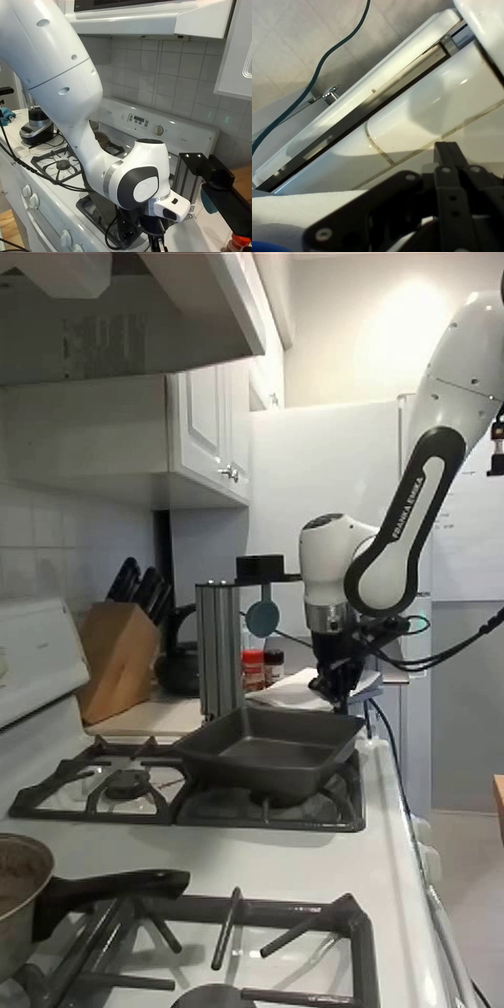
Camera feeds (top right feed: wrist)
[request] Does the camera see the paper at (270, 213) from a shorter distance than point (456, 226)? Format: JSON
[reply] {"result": false}
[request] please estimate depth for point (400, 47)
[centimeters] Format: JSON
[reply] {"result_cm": 23.6}
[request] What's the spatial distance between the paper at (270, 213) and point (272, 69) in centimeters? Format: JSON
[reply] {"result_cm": 140.5}
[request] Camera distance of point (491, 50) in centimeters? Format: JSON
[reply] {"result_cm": 15.5}
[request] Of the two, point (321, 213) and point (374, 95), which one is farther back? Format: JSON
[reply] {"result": "point (374, 95)"}
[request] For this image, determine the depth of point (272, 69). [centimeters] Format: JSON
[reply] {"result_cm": 147.3}
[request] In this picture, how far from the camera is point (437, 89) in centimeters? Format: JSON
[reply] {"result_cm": 17.8}
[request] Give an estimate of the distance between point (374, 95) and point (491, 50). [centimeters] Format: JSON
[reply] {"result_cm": 12.9}
